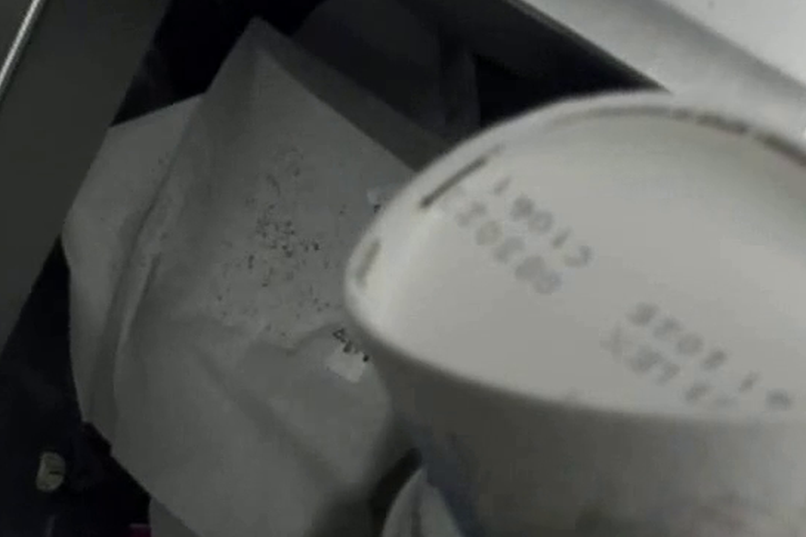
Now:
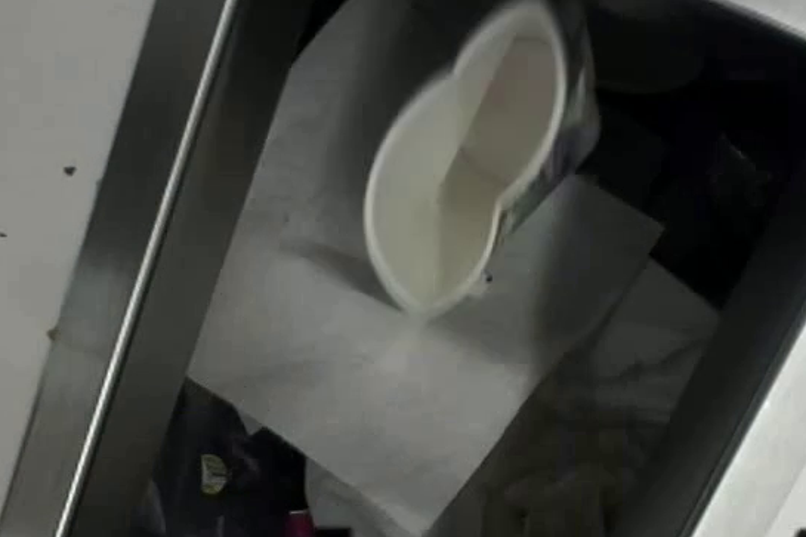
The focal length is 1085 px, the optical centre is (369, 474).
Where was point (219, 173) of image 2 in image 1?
[48, 128]
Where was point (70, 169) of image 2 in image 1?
out of view
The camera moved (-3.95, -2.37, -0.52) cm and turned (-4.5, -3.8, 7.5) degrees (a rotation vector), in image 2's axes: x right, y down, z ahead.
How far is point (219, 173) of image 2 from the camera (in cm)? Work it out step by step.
Same point in image 1: (48, 128)
Lens distortion: small
Corrected for the turn = (48, 128) rotated by (4.5, 3.8, -7.5) degrees = (69, 80)
Parallax in x = 69 - 219 = -150 px
Pixels from centre = 69 - 369 = -300 px
Depth = (focal length * move right - pixels from centre * move ahead) / parallax = (1085 * (-3.95) - (-300) * (-0.52)) / (-150) = (-4285.75 - 156) / (-150) = -4441.75 / (-150) = 29.6 cm
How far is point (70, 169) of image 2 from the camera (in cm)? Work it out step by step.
Same point in image 1: out of view, so can't triangulate
Estimated depth ~ 27.3 cm
